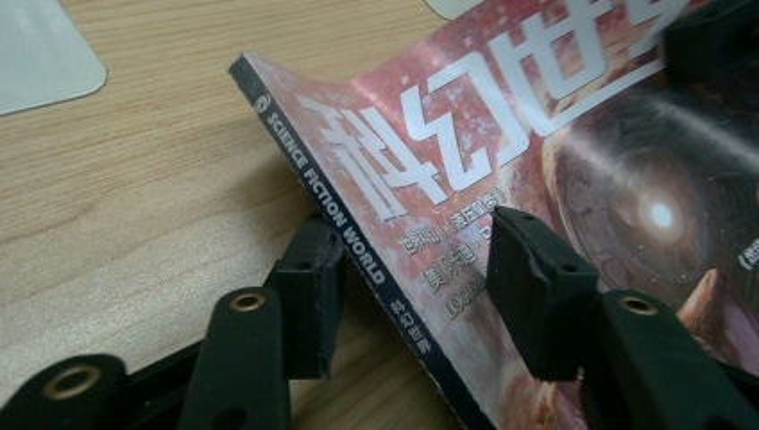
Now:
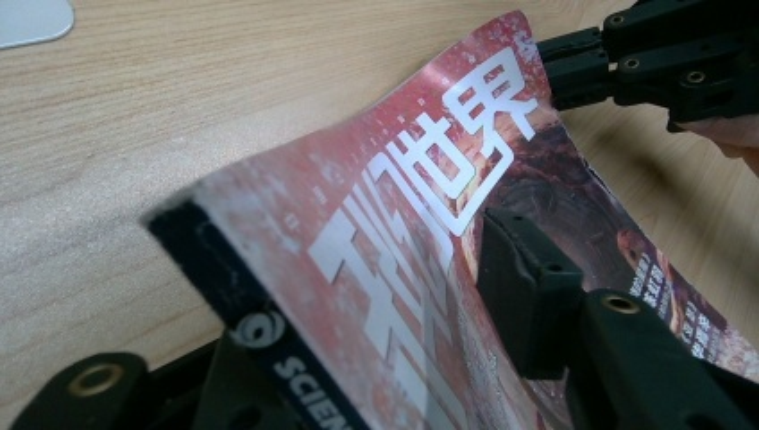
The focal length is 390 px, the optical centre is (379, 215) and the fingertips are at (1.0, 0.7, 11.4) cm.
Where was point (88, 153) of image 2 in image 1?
[105, 188]
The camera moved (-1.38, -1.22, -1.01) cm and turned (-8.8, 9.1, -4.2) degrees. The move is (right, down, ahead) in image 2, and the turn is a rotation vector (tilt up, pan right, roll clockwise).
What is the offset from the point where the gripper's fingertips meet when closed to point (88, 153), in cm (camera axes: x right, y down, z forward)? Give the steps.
Match in image 1: (105, 188)
Lens distortion: small
Without the rotation = (105, 188) rotated by (8.8, -9.1, 4.2) degrees = (-5, 92)
Disparity in x = -5 - 88 = -93 px
Pixels from centre = -5 - 379 = -384 px
Depth = (focal length × move right - pixels from centre × move ahead) / disparity = (390 × (-1.38) - (-384) × (-1.01)) / (-93) = (-538.2 - 387.84) / (-93) = -926.04 / (-93) = 10.0 cm
Right of the camera = (x - centre x) × depth / focal length = (88 - 379) × 10.0 / 390 = -7.5 cm
Down from the camera = (y - centre y) × depth / focal length = (153 - 215) × 10.0 / 390 = -1.6 cm
From the fingertips = (right, down, depth) - fingertips = (-7.5, -1.6, 10.0) - (1.0, 0.7, 11.4) = (-8.5, -2.3, -1.4) cm
Would closing now pinch that exact spot? no
